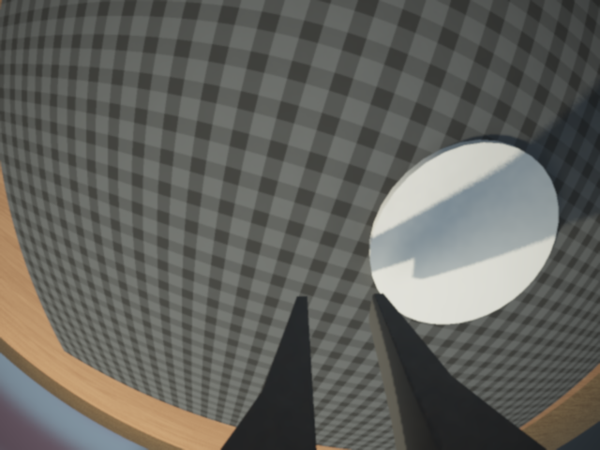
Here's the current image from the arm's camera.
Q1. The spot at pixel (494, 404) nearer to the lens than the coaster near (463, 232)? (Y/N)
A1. N.

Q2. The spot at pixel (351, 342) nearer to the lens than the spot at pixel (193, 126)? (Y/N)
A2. N.

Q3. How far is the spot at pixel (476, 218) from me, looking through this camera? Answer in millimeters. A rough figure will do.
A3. Approx. 97 millimeters.

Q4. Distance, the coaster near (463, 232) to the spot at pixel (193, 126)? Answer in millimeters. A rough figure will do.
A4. Approx. 107 millimeters.

